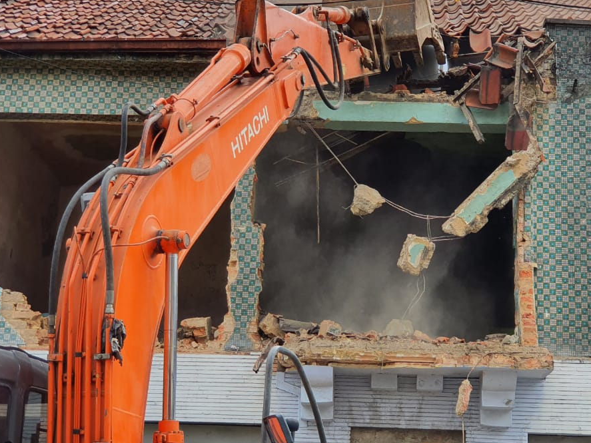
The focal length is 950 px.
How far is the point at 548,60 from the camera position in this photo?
1263cm

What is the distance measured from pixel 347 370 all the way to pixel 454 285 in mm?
3929

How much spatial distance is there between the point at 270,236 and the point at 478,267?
3.35 meters

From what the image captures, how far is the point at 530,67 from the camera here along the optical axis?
1228cm

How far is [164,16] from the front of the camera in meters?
14.9

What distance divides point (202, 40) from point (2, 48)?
8.93 ft

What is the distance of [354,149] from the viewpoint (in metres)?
14.0

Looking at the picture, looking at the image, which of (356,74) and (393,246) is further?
(393,246)

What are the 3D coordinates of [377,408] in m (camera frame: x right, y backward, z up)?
(1.02, -11.74, -2.32)

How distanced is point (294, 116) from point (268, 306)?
3.59m

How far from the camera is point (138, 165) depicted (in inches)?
250

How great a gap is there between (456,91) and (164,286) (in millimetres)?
7619

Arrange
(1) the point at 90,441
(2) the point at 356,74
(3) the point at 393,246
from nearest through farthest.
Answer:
(1) the point at 90,441, (2) the point at 356,74, (3) the point at 393,246

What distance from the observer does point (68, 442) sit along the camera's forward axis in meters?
5.42

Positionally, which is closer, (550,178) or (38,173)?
(550,178)

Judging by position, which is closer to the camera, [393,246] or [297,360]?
[297,360]

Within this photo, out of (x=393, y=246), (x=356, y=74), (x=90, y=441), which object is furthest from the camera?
(x=393, y=246)

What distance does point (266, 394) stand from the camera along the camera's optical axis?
17.4 ft

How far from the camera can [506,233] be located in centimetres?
1484

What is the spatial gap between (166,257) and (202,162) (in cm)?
96

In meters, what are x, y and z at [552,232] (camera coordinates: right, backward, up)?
(3.31, -12.05, -0.15)

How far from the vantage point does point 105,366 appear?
18.0ft

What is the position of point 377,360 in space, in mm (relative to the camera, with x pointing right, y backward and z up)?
(975, -11229, -1655)
